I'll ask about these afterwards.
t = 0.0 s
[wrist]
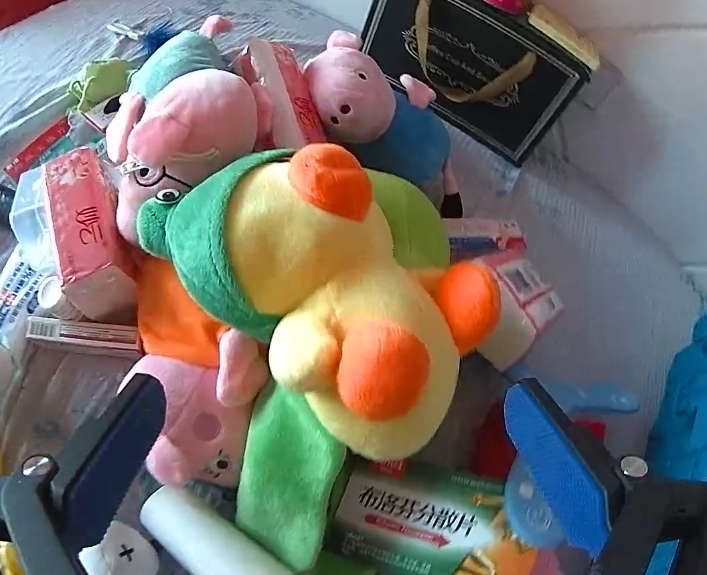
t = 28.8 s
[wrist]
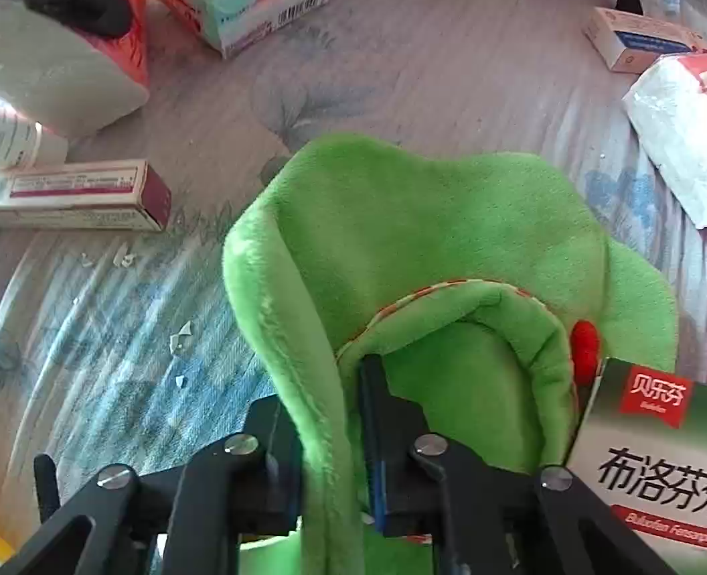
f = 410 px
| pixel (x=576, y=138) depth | 17.9 centimeters |
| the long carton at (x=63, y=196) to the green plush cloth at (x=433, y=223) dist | 14.4 centimeters |
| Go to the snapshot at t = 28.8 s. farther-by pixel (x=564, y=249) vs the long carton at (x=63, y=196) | 2.4 centimeters |
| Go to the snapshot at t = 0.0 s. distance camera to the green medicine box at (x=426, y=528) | 24.1 centimeters |
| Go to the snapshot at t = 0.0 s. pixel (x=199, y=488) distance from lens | 25.1 centimeters |
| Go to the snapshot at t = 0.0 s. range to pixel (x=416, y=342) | 14.7 centimeters |
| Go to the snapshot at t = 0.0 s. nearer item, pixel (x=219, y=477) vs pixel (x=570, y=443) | pixel (x=570, y=443) |
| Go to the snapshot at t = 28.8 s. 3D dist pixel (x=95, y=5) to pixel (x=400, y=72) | 14.2 centimeters |
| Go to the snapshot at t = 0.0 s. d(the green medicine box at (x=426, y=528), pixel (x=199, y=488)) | 15.8 centimeters |
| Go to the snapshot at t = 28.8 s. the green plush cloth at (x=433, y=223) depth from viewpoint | 14.9 centimeters |
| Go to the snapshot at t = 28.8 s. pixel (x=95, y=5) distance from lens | 9.8 centimeters |
